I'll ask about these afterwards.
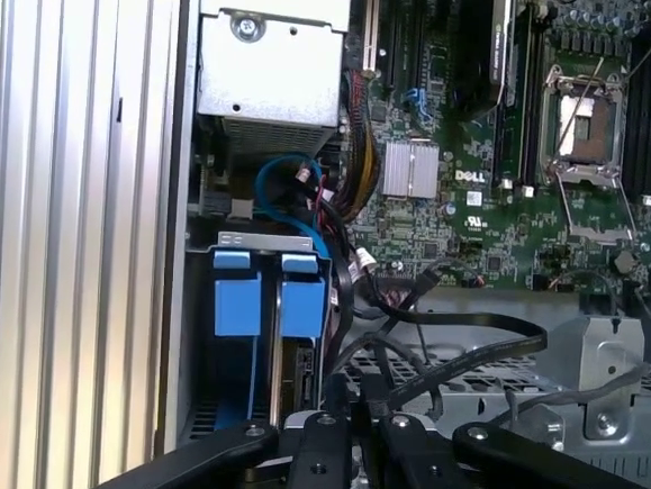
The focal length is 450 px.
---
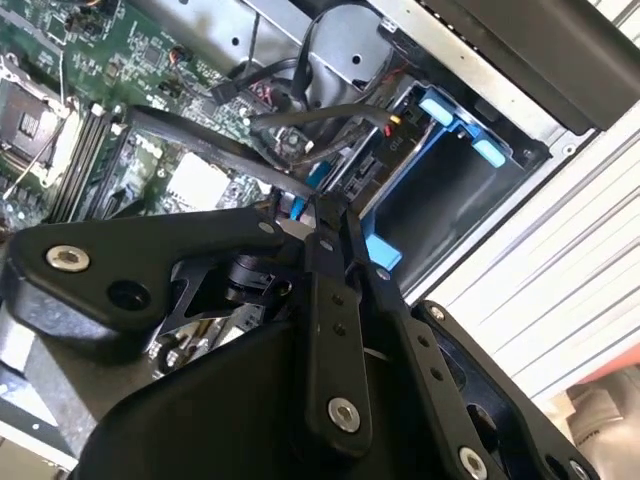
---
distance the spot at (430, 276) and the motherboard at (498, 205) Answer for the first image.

around 3.7 inches

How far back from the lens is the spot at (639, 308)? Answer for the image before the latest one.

around 15.6 inches

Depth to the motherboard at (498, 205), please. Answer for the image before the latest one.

around 14.7 inches

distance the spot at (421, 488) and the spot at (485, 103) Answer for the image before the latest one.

around 10.7 inches

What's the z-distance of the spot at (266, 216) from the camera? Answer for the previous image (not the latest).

around 10.7 inches

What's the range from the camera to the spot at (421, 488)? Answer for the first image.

around 3.4 inches

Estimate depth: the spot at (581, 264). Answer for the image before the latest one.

around 15.3 inches

